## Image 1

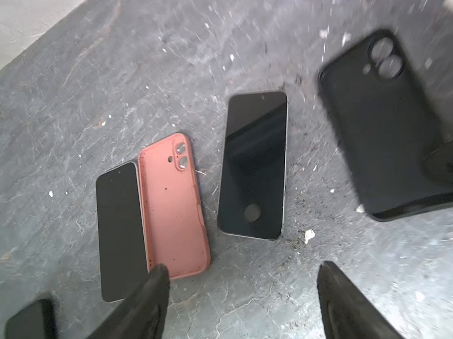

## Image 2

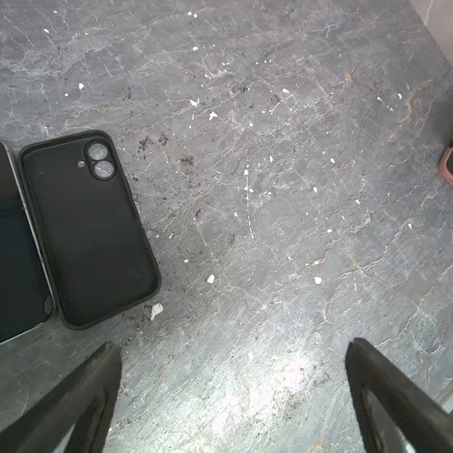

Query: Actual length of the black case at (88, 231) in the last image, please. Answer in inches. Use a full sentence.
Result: In the real world, the longest dimension of the black case at (88, 231) in the last image is about 6.1 inches.
